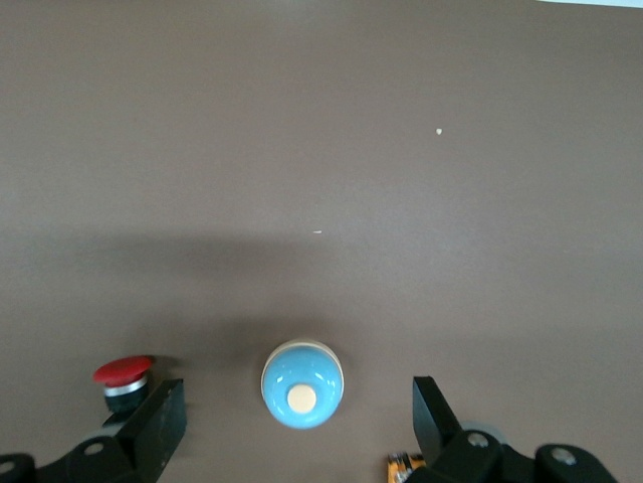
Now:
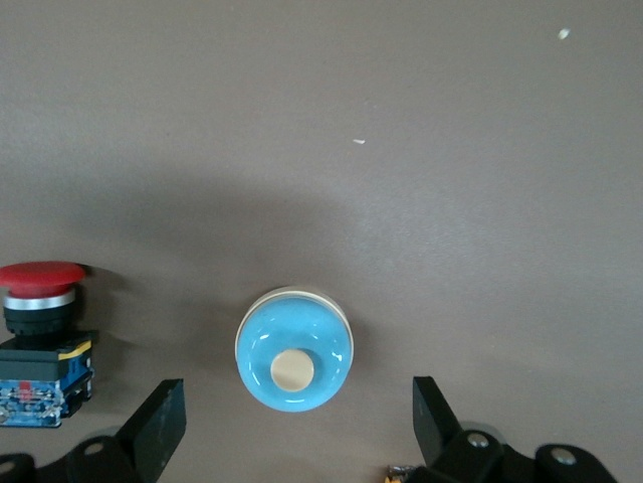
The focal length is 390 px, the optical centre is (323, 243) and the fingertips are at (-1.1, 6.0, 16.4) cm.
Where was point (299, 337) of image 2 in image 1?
[302, 374]
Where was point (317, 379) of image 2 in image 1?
[320, 401]
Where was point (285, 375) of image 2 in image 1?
[298, 403]
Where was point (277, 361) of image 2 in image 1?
[290, 395]
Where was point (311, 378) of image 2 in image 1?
[315, 401]
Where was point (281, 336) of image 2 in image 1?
[290, 376]
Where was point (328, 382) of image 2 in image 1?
[328, 402]
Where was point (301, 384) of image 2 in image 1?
[310, 406]
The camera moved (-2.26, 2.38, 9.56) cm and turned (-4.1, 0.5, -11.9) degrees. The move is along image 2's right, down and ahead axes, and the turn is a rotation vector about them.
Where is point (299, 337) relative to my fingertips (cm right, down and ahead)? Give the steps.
In image 1: (302, 374)
Lens distortion: small
Corrected for the turn = (302, 374) rotated by (4.1, -0.5, 11.9) degrees = (276, 337)
Parallax in x = 276 − 299 = -23 px
Pixels from centre = 276 − 323 = -47 px
Depth = (focal length × move right − pixels from centre × move ahead) ÷ parallax = (390 × (-2.26) − (-47) × 9.56) ÷ (-23) = (-881.4 − (-449.32)) ÷ (-23) = -432.08 ÷ (-23) = 18.8 cm
Right of the camera = (x − centre x) × depth ÷ focal length = (299 − 323) × 18.8 ÷ 390 = -1.2 cm
Down from the camera = (y − centre y) × depth ÷ focal length = (337 − 243) × 18.8 ÷ 390 = 4.5 cm
Offset = (right, down, depth) − fingertips = (-1.2, 4.5, 18.8) − (-1.1, 6.0, 16.4) = (-0.1, -1.5, 2.4) cm
If I closed now, would that point be between the fingertips? no
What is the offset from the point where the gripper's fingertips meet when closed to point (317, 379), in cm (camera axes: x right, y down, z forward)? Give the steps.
In image 1: (320, 401)
Lens distortion: small
Corrected for the turn = (320, 401) rotated by (4.1, -0.5, 11.9) degrees = (288, 365)
Parallax in x = 288 − 317 = -29 px
Pixels from centre = 288 − 323 = -35 px
Depth = (focal length × move right − pixels from centre × move ahead) ÷ parallax = (390 × (-2.26) − (-35) × 9.56) ÷ (-29) = (-881.4 − (-334.6)) ÷ (-29) = -546.8 ÷ (-29) = 18.9 cm
Right of the camera = (x − centre x) × depth ÷ focal length = (317 − 323) × 18.9 ÷ 390 = -0.3 cm
Down from the camera = (y − centre y) × depth ÷ focal length = (379 − 243) × 18.9 ÷ 390 = 6.6 cm
Offset = (right, down, depth) − fingertips = (-0.3, 6.6, 18.9) − (-1.1, 6.0, 16.4) = (0.8, 0.6, 2.5) cm
If I closed now, would that point be between the fingertips? no
